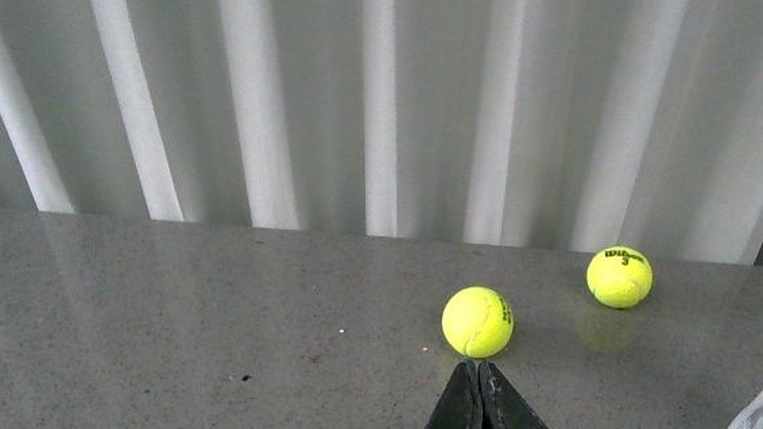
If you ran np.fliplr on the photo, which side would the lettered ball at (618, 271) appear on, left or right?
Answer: Left
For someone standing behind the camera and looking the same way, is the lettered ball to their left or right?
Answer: Right
